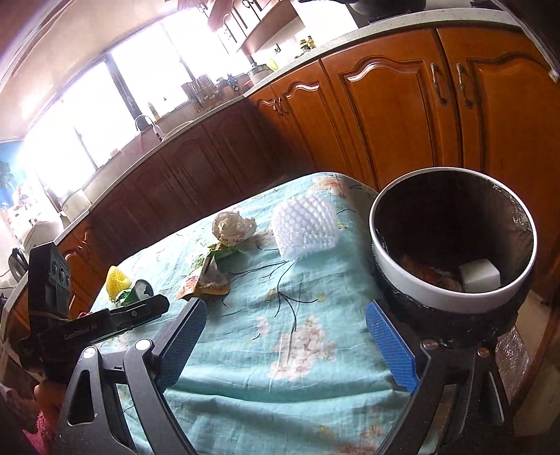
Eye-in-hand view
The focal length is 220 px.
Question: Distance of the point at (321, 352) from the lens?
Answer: 16.7 cm.

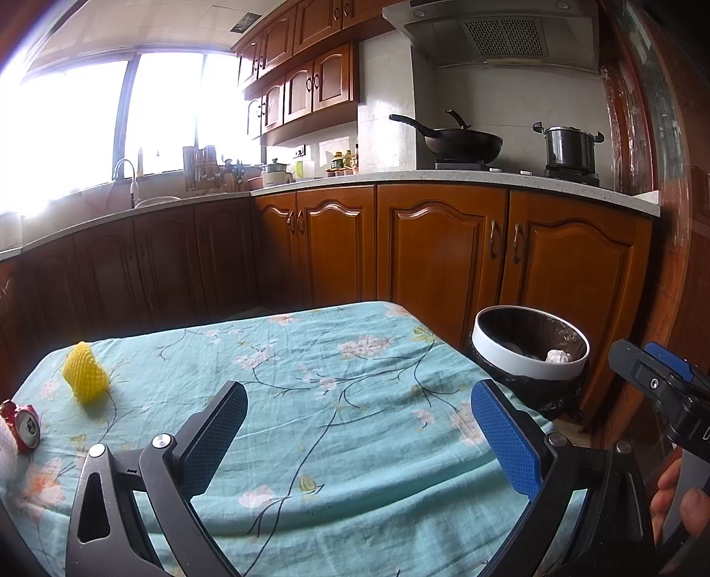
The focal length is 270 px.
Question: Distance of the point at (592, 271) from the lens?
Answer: 54.2 cm.

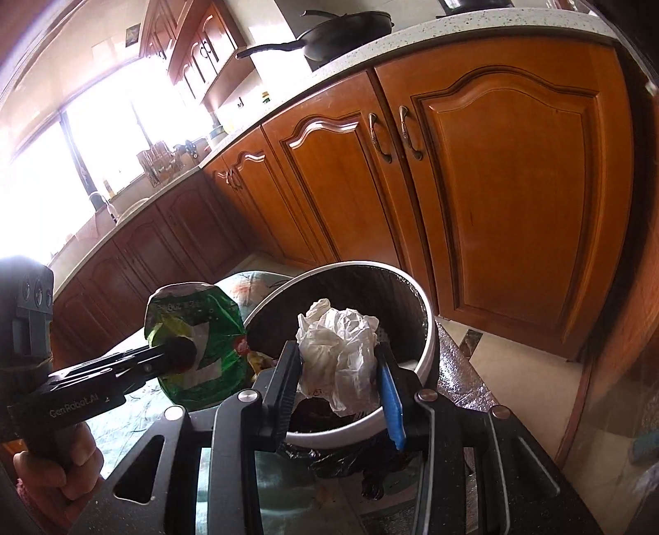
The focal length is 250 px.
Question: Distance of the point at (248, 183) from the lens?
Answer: 100.9 cm.

